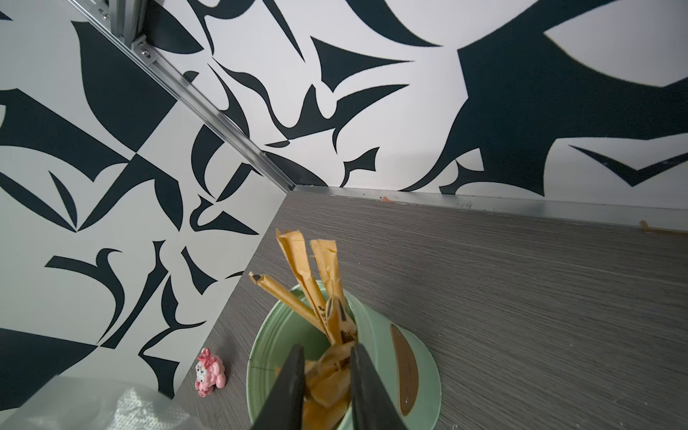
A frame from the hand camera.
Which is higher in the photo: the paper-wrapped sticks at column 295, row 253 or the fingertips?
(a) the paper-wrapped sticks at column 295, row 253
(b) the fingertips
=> a
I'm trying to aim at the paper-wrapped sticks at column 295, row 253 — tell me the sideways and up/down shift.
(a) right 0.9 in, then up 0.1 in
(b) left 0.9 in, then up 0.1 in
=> b
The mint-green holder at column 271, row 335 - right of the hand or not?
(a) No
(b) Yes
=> a
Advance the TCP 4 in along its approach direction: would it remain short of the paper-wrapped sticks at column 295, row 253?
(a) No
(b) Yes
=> a
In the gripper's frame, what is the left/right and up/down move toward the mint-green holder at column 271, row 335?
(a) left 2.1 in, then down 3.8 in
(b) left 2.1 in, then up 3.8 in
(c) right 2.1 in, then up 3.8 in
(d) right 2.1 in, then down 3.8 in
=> a
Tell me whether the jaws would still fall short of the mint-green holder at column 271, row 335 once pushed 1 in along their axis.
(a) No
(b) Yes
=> b
